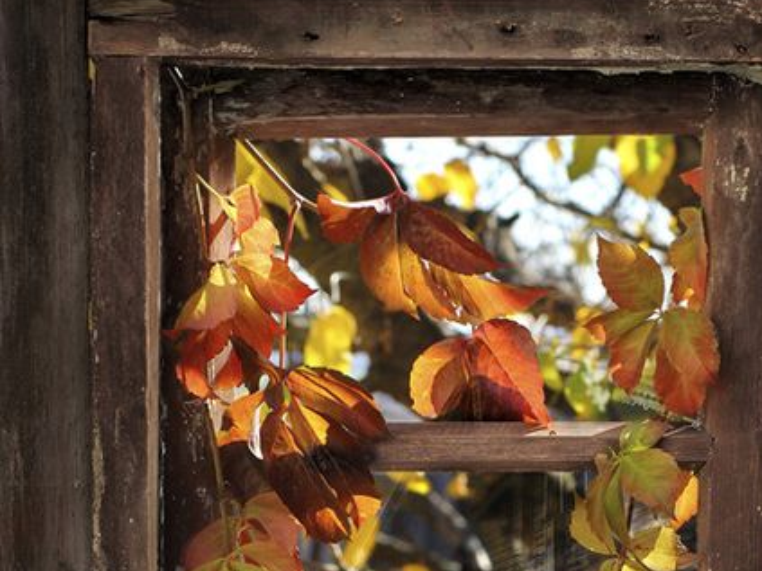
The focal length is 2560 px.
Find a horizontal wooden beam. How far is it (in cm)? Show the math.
Position in the image: (453, 101)
Edge pixels: (211, 101), (712, 101)
Size in the image = 712 - 211 = 501 px
Real size ≈ 32.6 cm
Distance = focal length * real size / size in the image = 2560 * 32.6 / 501 = 166.6 cm
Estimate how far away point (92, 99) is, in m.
1.604
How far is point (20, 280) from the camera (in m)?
1.539
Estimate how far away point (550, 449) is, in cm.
165.7
